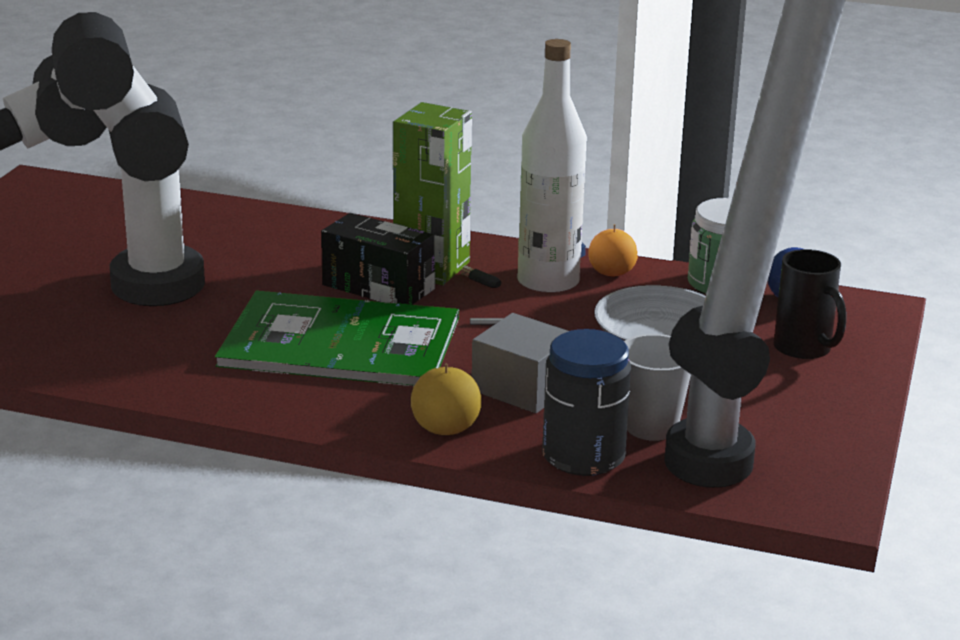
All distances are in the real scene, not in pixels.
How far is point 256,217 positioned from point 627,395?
0.742 metres

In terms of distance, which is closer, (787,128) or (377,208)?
(787,128)

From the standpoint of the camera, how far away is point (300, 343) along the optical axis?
1977 millimetres

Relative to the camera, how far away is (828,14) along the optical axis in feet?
5.191

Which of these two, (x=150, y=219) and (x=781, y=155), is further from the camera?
(x=150, y=219)

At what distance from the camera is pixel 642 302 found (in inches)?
81.56

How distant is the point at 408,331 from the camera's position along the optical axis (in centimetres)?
200.7

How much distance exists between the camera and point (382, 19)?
5.982 meters

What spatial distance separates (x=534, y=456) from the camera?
1799 mm

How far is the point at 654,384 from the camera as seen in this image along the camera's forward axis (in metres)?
1.790

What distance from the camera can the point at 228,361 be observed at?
6.393 feet

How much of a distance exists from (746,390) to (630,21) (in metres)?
1.365

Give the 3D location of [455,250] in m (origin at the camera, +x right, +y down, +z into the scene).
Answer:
(-0.030, -0.085, 2.152)

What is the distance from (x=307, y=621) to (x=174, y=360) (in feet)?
3.859

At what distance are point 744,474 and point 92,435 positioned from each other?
2.093 meters

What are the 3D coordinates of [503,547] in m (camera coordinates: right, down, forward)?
(0.043, 0.419, 3.246)

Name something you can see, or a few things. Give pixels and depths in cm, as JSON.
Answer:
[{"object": "bottle", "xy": [552, 182], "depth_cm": 206.6}, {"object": "book", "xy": [338, 338], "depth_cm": 199.0}]

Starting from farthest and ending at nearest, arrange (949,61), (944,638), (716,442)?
(949,61)
(944,638)
(716,442)
